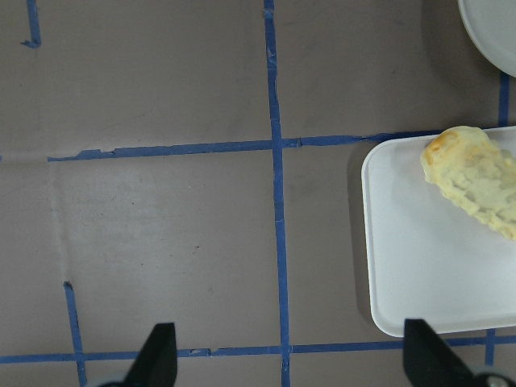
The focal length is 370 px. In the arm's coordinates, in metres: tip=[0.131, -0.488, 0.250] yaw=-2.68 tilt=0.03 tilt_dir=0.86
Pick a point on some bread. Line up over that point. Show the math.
Bread: at (464, 163)
Spot straight below the gripper: (278, 221)
Offset right in the picture ≈ 0.177 m
Offset up in the picture ≈ 0.063 m
Picture right, in the arm's axes = (cos(yaw), sin(yaw)) = (cos(-2.68), sin(-2.68)) = (-0.895, -0.445)
Picture up, in the arm's axes = (-sin(yaw), cos(yaw)) = (0.445, -0.895)
Move = offset right × picture right + offset up × picture up = 0.177 × (-0.895, -0.445) + 0.063 × (0.445, -0.895) = (-0.130, -0.135) m
New position = tip + move = (0.131, -0.488) + (-0.130, -0.135) = (0.001, -0.623) m
Length of the move = √((-0.130)² + (-0.135)²) = 0.187 m
Lined up already (within 0.02 m)? 0.187 ≥ 0.02, so no
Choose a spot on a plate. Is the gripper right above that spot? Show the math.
Plate: at (441, 269)
Spot straight below the gripper: (278, 221)
Offset right in the picture ≈ 0.181 m
Offset up in the picture ≈ -0.056 m
Picture right, in the arm's axes = (cos(yaw), sin(yaw)) = (cos(-2.68), sin(-2.68)) = (-0.895, -0.445)
Picture up, in the arm's axes = (-sin(yaw), cos(yaw)) = (0.445, -0.895)
Move = offset right × picture right + offset up × picture up = 0.181 × (-0.895, -0.445) + (-0.056) × (0.445, -0.895) = (-0.187, -0.030) m
New position = tip + move = (0.131, -0.488) + (-0.187, -0.030) = (-0.056, -0.518) m
Length of the move = √((-0.187)² + (-0.030)²) = 0.189 m
Lined up (within 0.02 m)? 0.189 ≥ 0.02, so no
